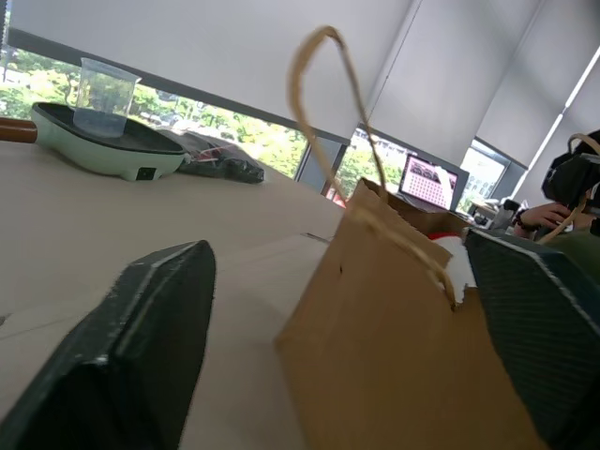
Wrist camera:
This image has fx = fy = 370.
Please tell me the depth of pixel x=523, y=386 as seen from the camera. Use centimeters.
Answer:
7.6
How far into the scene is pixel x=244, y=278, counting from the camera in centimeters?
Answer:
36.6
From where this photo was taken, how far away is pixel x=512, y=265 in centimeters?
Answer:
7.9
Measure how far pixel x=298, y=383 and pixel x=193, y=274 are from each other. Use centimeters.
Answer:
19.2
